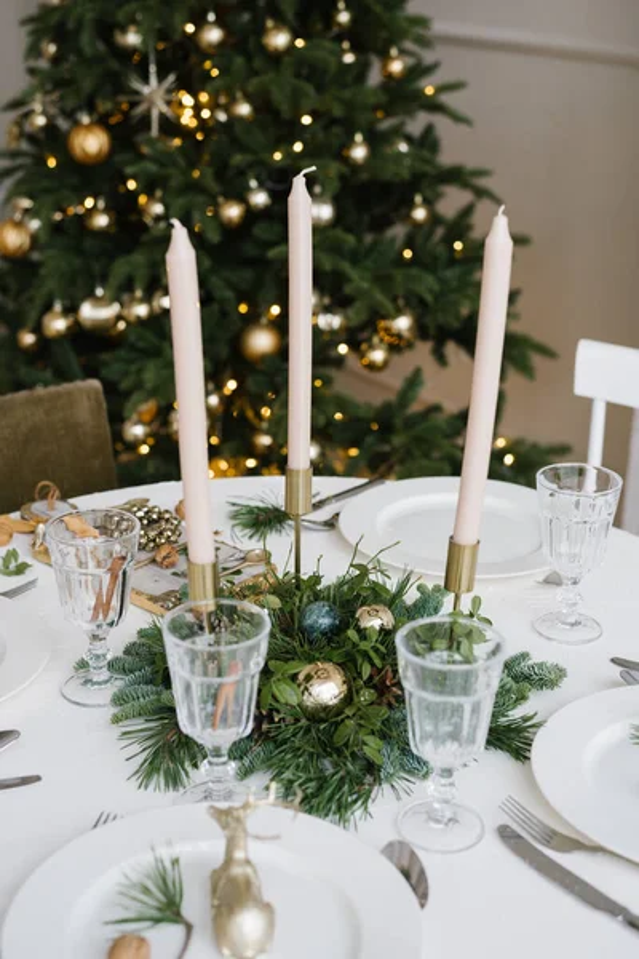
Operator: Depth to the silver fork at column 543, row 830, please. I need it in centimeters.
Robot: 118 centimeters or so.
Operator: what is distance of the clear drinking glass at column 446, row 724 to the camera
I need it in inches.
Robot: About 45 inches.
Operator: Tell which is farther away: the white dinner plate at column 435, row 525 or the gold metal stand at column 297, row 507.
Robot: The white dinner plate is more distant.
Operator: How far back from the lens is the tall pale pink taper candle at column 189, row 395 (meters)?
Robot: The camera is 1.12 meters from the tall pale pink taper candle at column 189, row 395.
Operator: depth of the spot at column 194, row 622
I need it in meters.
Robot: That's 1.19 meters.
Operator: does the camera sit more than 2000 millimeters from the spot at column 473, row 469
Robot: No.
